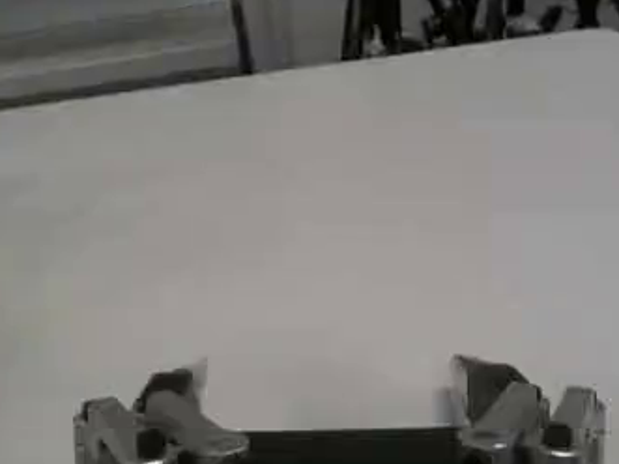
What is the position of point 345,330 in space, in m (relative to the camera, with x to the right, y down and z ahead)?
(0.016, 0.044, 0.275)

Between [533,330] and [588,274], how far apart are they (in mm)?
50

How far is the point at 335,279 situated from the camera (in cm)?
31.1

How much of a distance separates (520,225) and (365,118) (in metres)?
0.204

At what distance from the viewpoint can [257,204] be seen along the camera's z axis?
0.395m

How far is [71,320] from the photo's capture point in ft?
1.022

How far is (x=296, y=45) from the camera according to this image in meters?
1.509

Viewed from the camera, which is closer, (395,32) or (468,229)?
(468,229)

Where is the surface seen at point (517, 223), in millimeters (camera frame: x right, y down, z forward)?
(112, -4, 333)

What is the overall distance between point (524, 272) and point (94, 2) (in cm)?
135.6

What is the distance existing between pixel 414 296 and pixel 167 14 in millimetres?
1242

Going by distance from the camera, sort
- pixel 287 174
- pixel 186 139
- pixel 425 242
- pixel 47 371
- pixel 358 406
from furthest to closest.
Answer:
1. pixel 186 139
2. pixel 287 174
3. pixel 425 242
4. pixel 47 371
5. pixel 358 406

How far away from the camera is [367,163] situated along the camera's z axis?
16.77 inches

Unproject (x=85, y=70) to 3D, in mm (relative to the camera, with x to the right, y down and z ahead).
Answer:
(-392, -282, 1093)

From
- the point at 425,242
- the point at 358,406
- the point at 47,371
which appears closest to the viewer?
the point at 358,406

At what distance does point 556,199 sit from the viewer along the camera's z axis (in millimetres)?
349

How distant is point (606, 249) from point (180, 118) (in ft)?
1.281

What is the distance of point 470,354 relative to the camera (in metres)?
0.250

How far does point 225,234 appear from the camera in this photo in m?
0.368

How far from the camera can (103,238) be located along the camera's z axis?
38.5 centimetres

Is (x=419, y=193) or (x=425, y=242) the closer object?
(x=425, y=242)

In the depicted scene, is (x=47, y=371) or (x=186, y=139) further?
(x=186, y=139)

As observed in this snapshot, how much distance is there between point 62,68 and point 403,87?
77.2 centimetres
